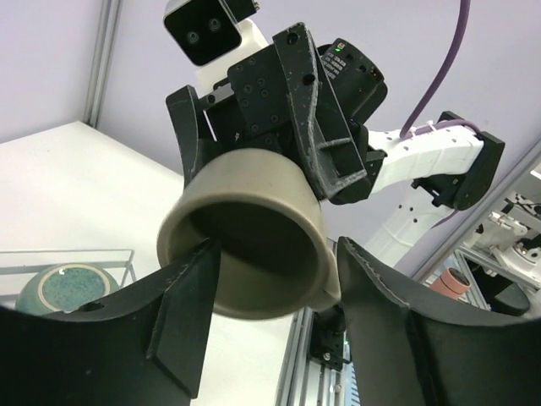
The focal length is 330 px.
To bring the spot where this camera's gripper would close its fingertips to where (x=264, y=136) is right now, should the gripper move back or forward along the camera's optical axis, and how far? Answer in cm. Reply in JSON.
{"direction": "forward", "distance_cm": 7.3}

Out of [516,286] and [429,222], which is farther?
[516,286]

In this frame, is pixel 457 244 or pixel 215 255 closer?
pixel 215 255

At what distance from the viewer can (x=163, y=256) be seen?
123 mm

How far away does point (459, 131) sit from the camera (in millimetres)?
430

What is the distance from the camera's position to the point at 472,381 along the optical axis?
0.05 m

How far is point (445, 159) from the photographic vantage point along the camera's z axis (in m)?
0.41

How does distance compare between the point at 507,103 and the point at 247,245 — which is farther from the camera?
the point at 507,103

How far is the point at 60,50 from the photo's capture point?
2.352 feet

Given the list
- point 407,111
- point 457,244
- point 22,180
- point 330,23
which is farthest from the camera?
point 457,244

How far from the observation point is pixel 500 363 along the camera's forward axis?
4.2cm

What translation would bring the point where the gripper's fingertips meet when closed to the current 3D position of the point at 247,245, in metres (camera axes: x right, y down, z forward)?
(-0.014, 0.001, 0.012)

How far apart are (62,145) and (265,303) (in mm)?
808

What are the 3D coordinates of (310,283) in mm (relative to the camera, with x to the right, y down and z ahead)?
(14, 32, 131)

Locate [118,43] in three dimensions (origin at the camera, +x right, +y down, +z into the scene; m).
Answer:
(-0.394, -0.403, 0.824)

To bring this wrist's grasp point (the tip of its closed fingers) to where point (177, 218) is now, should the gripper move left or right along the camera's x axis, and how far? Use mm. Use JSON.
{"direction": "left", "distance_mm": 35}

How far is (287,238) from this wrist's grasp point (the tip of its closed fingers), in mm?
9

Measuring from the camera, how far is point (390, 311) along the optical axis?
0.246ft

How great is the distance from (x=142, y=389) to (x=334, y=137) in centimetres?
16.7

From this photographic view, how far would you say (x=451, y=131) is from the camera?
1.400 ft

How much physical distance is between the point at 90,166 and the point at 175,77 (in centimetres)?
30.1

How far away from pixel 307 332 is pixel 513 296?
113.9 centimetres

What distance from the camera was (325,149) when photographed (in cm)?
18.4

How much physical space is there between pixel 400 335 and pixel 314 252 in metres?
0.07

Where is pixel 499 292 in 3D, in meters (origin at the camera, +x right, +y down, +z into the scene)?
(0.910, 0.359, 1.325)

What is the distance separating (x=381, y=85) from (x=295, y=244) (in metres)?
0.20

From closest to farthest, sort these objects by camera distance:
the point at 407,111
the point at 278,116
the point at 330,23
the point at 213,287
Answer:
1. the point at 213,287
2. the point at 278,116
3. the point at 330,23
4. the point at 407,111
